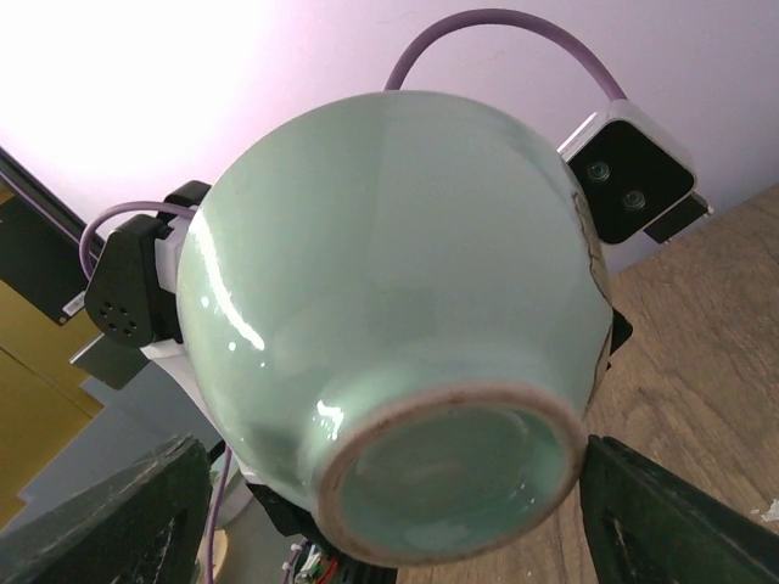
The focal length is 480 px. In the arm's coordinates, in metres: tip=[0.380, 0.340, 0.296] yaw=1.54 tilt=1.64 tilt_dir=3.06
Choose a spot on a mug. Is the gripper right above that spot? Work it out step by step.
Mug: at (396, 307)
Going straight down, the gripper lands at: (410, 479)
Error right in the picture: about 0.021 m (as if seen from straight overhead; perspective puts the point's pixel left of the landing spot)
Error up in the picture: about 0.000 m
Picture right, in the arm's axes = (cos(yaw), sin(yaw)) = (cos(1.54), sin(1.54)) = (0.031, 1.000)
Picture up, in the arm's axes = (-sin(yaw), cos(yaw)) = (-1.000, 0.031)
Move = error right * picture right + error up * picture up = 0.021 * (0.031, 1.000) + 0.000 * (-1.000, 0.031) = (0.001, 0.021) m
New position = tip + move = (0.380, 0.340) + (0.001, 0.021) = (0.381, 0.361) m
Length of the move = sqrt(0.001^2 + 0.021^2) = 0.021 m
Lined up (within 0.02 m)? 0.021 >= 0.02, so no
